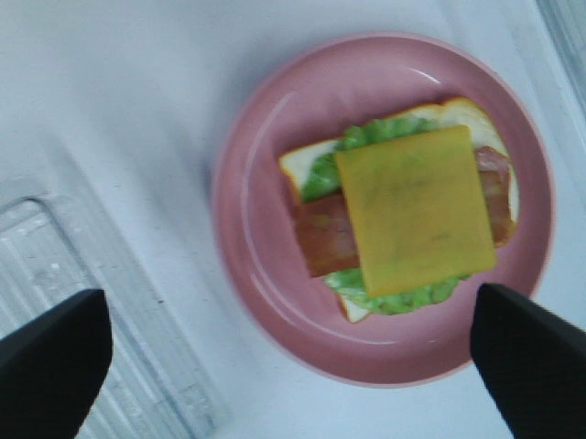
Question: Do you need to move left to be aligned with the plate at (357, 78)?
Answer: Nope

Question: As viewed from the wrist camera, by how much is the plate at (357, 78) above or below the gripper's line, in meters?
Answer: 0.043 m up

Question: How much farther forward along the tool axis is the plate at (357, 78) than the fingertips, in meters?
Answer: 0.185 m

